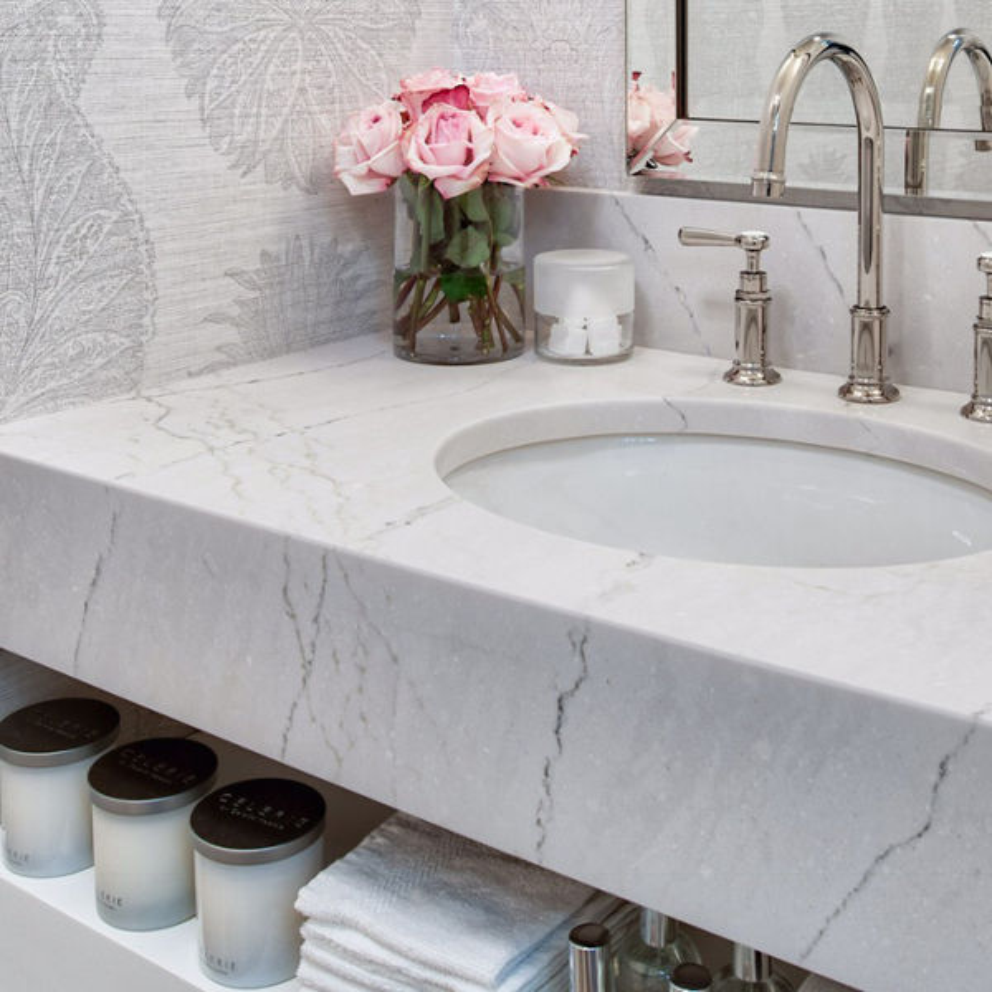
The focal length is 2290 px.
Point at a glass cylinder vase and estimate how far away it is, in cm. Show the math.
Location: (458, 273)
Edge pixels: (457, 197), (460, 364)
Size in pixels = sqrt((460 - 457)**2 + (364 - 197)**2) = 167 px
Real size ~ 13.2 cm
Depth = focal length * real size / size in pixels = 2290 * 13.2 / 167 = 181.0 cm
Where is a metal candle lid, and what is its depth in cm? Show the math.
Location: (258, 820)
Edge pixels: (194, 832), (326, 809)
Size in pixels = sqrt((326 - 194)**2 + (832 - 809)**2) = 134 px
Real size ~ 9.3 cm
Depth = focal length * real size / size in pixels = 2290 * 9.3 / 134 = 158.9 cm
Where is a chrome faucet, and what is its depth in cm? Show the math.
Location: (870, 197)
Edge pixels: (807, 38), (883, 402)
Size in pixels = sqrt((883 - 807)**2 + (402 - 38)**2) = 372 px
Real size ~ 26.6 cm
Depth = focal length * real size / size in pixels = 2290 * 26.6 / 372 = 163.7 cm
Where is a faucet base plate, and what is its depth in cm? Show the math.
Location: (868, 392)
Edge pixels: (837, 391), (898, 394)
Size in pixels = sqrt((898 - 837)**2 + (394 - 391)**2) = 61 px
Real size ~ 4.5 cm
Depth = focal length * real size / size in pixels = 2290 * 4.5 / 61 = 168.9 cm
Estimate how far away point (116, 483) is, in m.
1.538
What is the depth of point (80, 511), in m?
1.566
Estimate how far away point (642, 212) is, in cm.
185.0
